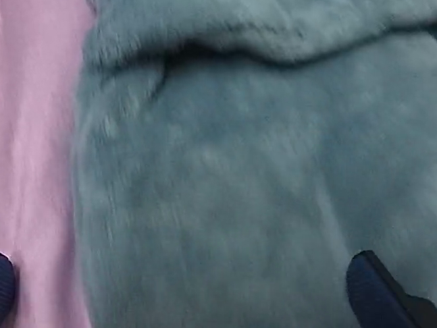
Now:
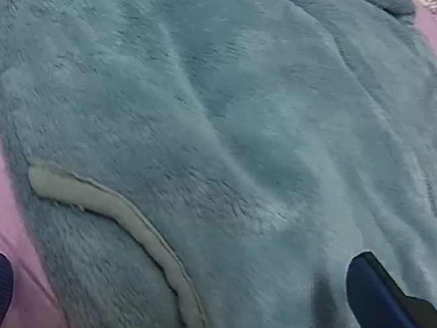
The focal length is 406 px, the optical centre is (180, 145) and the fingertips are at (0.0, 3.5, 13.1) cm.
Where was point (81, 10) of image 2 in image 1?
[206, 215]
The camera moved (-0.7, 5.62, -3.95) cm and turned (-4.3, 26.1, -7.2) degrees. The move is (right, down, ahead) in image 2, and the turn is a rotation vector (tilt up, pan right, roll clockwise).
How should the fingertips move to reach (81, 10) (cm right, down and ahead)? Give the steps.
Match in image 1: (206, 215)
Lens distortion: large, but it has little effect on this depth
With the camera's turn undone = (206, 215) rotated by (4.3, -26.1, 7.2) degrees = (5, 179)
Shift in y = 179 − 10 = 169 px
Pixels from centre = 179 − 145 = 34 px
Depth = (focal length × move down − pixels from centre × move ahead) / shift = (406 × 5.62 − 34 × (-3.95)) / 169 = (2281.72 − (-134.3)) / 169 = 2416.02 / 169 = 14.3 cm
Right of the camera ≈ -3.7 cm
Down from the camera ≈ -5.1 cm
Offset = (right, down, depth) − fingertips = (-3.7, -5.1, 14.3) − (0.0, 3.5, 13.1) = (-3.7, -8.6, 1.2) cm
Between the fingers? no
